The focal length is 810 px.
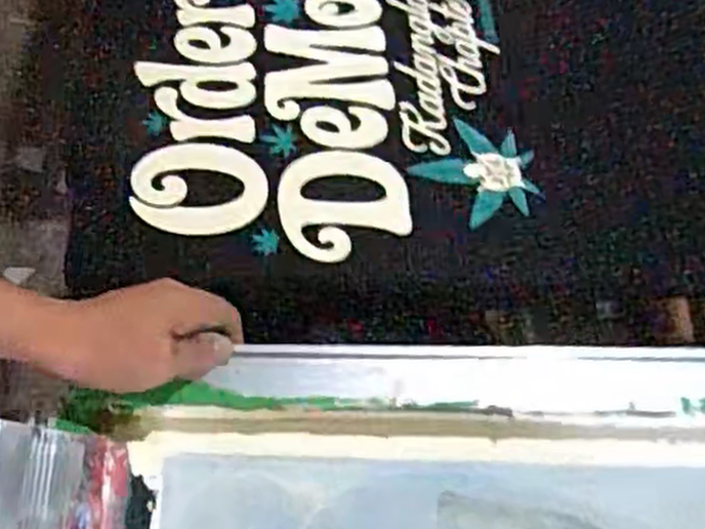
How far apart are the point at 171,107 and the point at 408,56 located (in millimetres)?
211

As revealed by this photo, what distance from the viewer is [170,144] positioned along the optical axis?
2.085 feet

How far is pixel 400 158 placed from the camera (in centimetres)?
66.3

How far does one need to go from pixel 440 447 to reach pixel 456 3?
40.5 centimetres

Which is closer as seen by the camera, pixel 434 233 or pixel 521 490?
pixel 521 490

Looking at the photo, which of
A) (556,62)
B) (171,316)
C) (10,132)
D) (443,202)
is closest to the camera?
(171,316)

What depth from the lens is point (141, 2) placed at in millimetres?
689

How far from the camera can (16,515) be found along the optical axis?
0.449 m

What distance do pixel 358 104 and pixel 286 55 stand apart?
76 millimetres

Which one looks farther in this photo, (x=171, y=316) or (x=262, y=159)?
(x=262, y=159)

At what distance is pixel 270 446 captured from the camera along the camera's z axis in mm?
538

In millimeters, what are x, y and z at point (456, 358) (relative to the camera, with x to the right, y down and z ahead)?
(62, 56, 546)

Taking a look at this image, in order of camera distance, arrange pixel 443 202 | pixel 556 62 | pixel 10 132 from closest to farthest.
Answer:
pixel 10 132
pixel 443 202
pixel 556 62

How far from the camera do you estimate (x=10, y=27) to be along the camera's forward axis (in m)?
0.578

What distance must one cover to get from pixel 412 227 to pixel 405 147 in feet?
0.235

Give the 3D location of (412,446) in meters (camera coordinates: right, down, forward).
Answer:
(0.033, 0.110, 0.544)

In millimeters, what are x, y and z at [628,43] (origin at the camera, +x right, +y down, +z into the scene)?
(235, -195, 733)

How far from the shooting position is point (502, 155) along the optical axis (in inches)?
26.71

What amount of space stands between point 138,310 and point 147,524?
4.96 inches

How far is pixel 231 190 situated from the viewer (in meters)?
0.628

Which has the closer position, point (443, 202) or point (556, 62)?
point (443, 202)

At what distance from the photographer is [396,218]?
639 millimetres

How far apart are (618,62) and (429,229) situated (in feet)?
0.780
